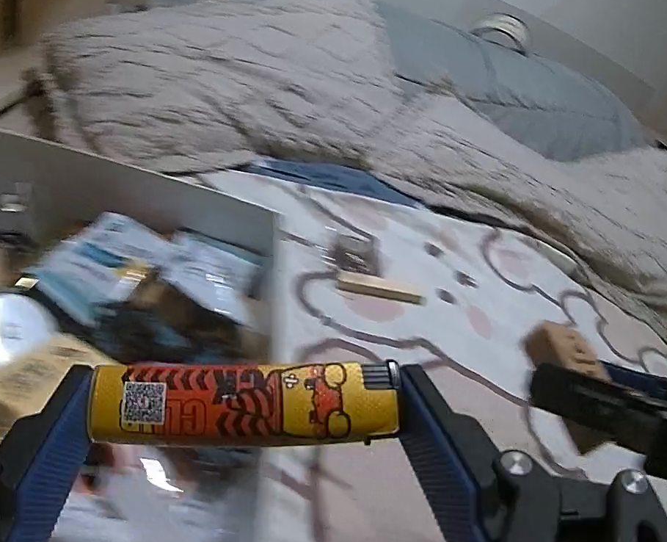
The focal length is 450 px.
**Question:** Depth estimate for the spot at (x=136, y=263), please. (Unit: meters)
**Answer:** 0.265 m

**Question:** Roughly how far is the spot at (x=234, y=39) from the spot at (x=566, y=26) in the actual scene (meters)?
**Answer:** 1.134 m

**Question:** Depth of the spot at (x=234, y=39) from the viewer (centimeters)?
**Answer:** 66.4 cm

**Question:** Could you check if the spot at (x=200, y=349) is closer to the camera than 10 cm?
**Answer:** no

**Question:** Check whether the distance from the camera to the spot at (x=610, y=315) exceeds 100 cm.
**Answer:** no

